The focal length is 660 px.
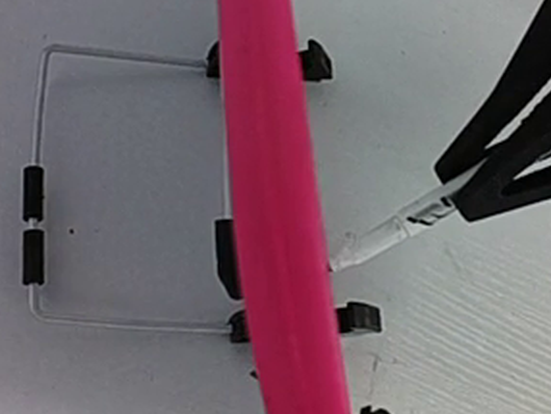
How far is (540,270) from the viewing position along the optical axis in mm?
379

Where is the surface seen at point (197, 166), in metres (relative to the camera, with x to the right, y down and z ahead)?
(-0.043, -0.022, 0.359)

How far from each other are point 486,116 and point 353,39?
0.222m

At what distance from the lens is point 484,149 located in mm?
212

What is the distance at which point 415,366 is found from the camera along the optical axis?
1.115 ft

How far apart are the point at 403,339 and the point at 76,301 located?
170mm

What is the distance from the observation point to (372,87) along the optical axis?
407 mm

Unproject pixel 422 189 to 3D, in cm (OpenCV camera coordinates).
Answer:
(8.8, -1.0, 38.5)

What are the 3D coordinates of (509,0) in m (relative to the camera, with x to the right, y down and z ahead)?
(0.182, -0.158, 0.470)

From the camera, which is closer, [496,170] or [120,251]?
[496,170]

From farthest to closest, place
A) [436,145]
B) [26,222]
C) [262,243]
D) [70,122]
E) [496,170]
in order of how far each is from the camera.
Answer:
[436,145] > [70,122] > [26,222] > [496,170] > [262,243]

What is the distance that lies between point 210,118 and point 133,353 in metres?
0.140

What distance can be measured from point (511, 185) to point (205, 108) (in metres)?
0.209

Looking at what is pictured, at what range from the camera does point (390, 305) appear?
352 mm

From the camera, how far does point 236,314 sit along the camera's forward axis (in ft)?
1.074

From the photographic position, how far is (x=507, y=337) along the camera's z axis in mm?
357

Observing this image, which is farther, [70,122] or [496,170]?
[70,122]

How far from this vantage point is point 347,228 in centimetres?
36.5

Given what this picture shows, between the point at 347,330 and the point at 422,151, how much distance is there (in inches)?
5.22

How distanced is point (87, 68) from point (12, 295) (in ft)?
0.457

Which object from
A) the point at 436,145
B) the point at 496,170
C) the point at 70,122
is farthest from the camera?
the point at 436,145

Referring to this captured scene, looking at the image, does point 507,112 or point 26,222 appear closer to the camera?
point 507,112

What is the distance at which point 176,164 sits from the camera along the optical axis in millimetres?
357
